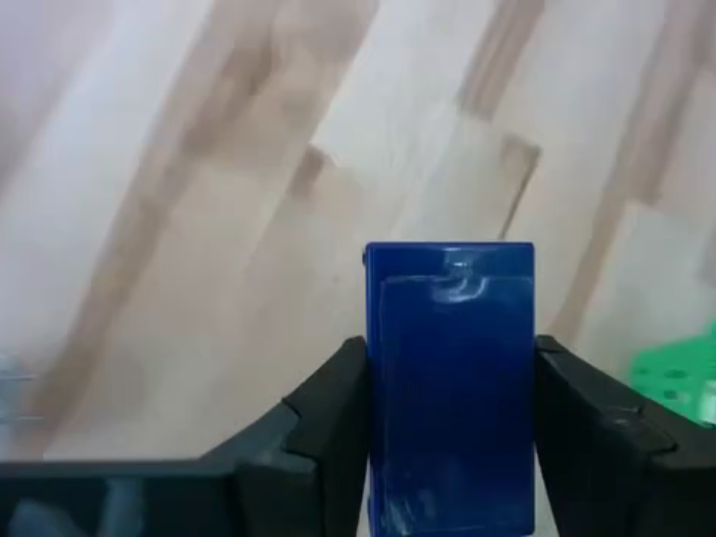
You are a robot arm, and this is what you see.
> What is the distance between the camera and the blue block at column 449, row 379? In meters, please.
About 0.094 m
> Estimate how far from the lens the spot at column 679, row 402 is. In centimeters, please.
About 14.9 cm
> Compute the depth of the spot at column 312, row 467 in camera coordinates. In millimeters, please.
About 56 mm
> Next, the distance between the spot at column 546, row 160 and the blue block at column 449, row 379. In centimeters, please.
About 14.0 cm
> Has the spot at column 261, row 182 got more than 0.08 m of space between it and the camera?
Yes
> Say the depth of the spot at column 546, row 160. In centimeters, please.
About 19.9 cm
